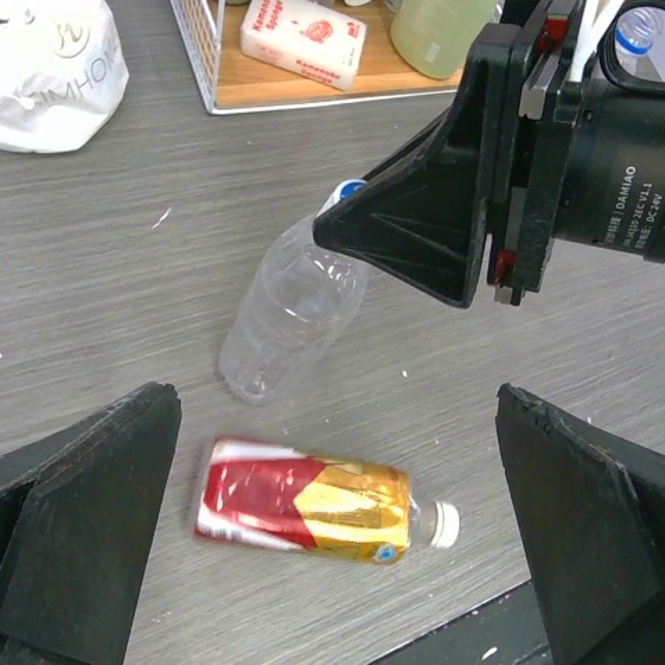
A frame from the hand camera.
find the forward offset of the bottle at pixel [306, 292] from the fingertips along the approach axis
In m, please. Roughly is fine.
0.12 metres in the pointing direction.

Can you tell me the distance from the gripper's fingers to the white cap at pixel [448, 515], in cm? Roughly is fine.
About 32 centimetres.

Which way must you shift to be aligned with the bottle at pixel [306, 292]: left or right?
The bottle at pixel [306, 292]? left.

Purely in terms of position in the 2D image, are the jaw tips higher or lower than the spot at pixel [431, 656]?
In the 2D image, the jaw tips appear higher than the spot at pixel [431, 656].

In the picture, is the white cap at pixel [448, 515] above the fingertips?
No.

